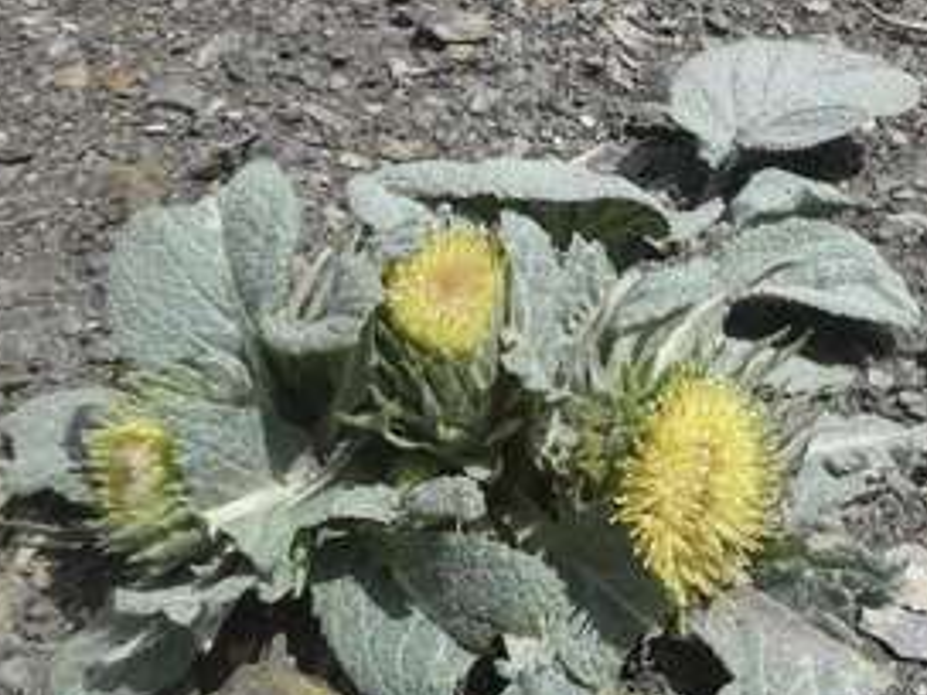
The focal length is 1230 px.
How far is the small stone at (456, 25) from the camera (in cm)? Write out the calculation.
Opposite edges: (418, 28), (494, 24)
Physical size ≈ 2.8 cm
Apparent size = √((494 − 418)² + (28 − 24)²) = 76 px
Distance from the camera = focal length × physical size ÷ apparent size = 1230 × 2.8 ÷ 76 = 45.3 cm
